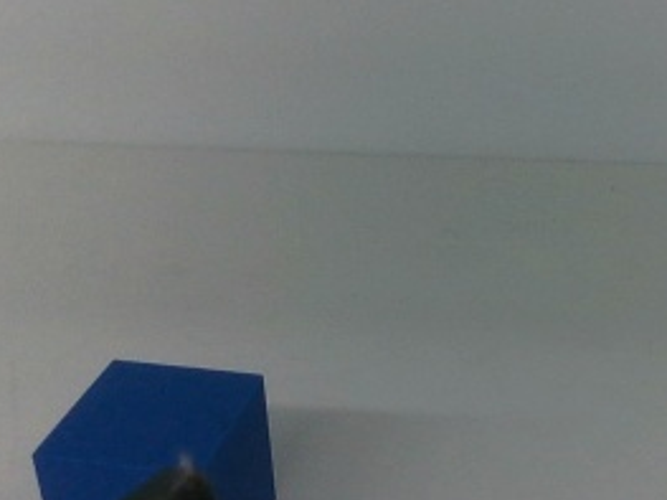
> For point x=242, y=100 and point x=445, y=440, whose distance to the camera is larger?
point x=242, y=100
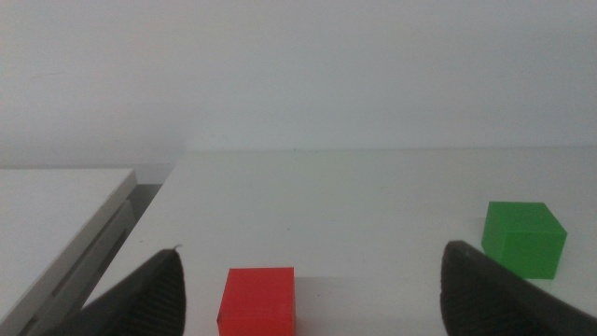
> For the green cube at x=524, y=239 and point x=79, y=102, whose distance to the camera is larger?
point x=79, y=102
